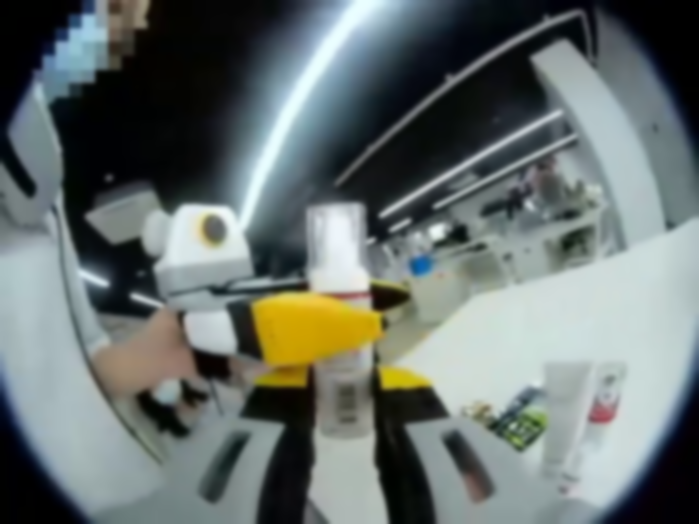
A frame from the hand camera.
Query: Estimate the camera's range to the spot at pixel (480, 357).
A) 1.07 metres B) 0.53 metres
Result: B
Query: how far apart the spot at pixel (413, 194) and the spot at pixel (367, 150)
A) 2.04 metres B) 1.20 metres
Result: A
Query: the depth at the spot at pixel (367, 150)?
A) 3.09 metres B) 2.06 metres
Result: A
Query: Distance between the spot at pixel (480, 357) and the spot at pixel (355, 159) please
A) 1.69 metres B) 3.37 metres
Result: B
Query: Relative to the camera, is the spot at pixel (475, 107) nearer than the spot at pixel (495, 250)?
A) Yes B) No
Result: B
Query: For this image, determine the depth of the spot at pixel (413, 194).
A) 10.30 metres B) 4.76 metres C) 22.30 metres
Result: B
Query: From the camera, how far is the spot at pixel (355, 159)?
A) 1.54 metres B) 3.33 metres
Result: B
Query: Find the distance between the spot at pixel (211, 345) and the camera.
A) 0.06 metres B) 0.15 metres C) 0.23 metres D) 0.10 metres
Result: D
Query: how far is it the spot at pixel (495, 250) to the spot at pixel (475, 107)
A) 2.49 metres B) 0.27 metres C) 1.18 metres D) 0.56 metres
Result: A
